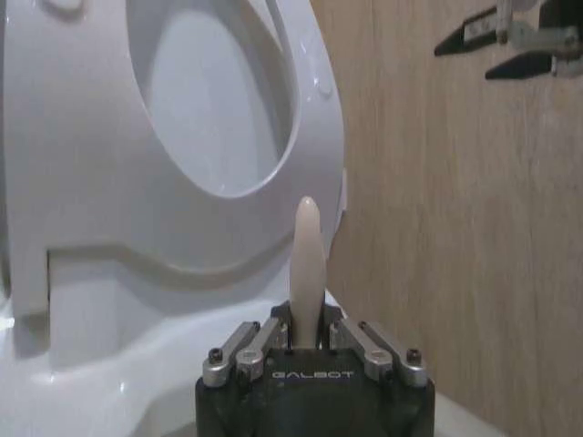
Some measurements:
Query: Give the depth of the spot at 26,104 relative to the camera. Report lengths in centimeters.
Result: roughly 22.9 centimetres
Query: Depth to the toilet brush located at 306,265, please. Report lengths in centimeters.
Result: roughly 16.8 centimetres
Query: How much distance separates the camera from the spot at 33,225? Report lengths in centimeters.
Result: roughly 24.1 centimetres
